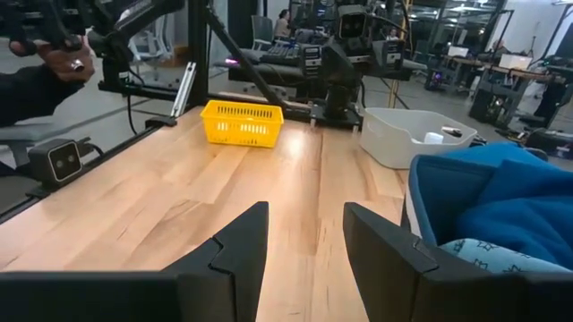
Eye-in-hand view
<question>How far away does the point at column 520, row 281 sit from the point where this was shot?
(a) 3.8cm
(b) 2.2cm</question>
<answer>a</answer>
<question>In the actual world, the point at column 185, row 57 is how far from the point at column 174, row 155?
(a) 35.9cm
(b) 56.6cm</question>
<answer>a</answer>
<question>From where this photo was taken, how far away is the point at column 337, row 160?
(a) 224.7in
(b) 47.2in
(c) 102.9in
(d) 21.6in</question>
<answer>d</answer>
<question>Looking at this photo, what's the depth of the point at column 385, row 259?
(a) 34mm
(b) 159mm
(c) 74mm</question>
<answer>c</answer>
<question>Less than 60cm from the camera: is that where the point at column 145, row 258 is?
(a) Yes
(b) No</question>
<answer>a</answer>
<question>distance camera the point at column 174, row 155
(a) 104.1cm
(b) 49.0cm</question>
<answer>b</answer>
